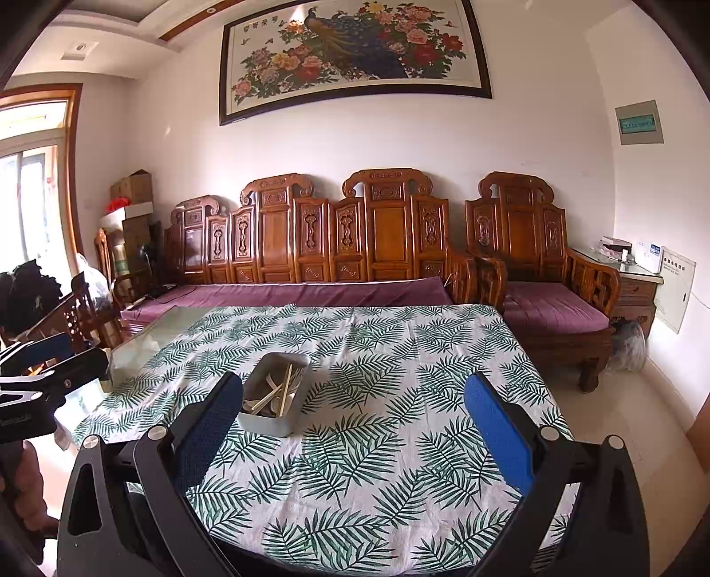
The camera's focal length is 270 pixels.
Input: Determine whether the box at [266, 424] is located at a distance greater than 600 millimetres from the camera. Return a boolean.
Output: false
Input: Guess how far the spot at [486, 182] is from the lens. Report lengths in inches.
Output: Roughly 53.8 inches.
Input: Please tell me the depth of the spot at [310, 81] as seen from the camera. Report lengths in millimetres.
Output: It's roughly 1306 millimetres from the lens.
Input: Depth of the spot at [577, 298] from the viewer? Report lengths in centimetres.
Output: About 108.1 centimetres.
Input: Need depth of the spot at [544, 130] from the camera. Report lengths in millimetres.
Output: 1173 millimetres, roughly.
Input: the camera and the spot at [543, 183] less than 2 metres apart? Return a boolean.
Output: true
